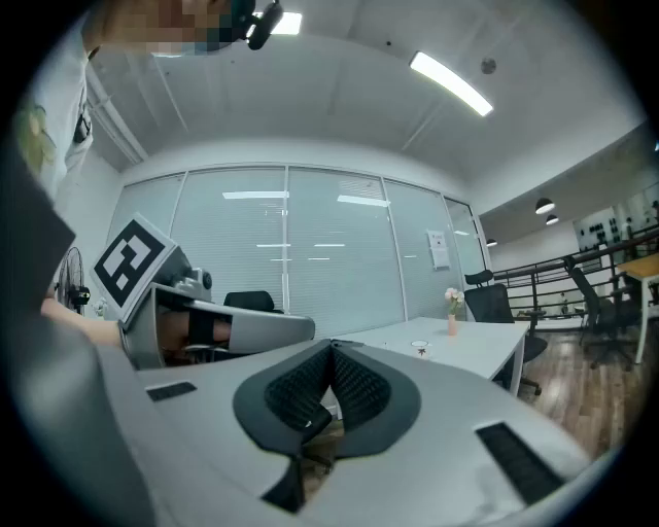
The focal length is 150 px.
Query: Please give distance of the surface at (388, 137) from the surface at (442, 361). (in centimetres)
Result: Roughly 298.3 cm.
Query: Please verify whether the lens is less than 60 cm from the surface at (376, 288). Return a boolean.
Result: False
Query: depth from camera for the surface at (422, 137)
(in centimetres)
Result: Somewhere near 191.7 cm.
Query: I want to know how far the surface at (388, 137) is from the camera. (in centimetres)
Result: That's 209.9 cm.
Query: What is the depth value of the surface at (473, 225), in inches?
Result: The camera is 89.6 in from the surface at (473, 225).
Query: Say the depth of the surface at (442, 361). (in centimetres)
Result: Maybe 54.2 cm.
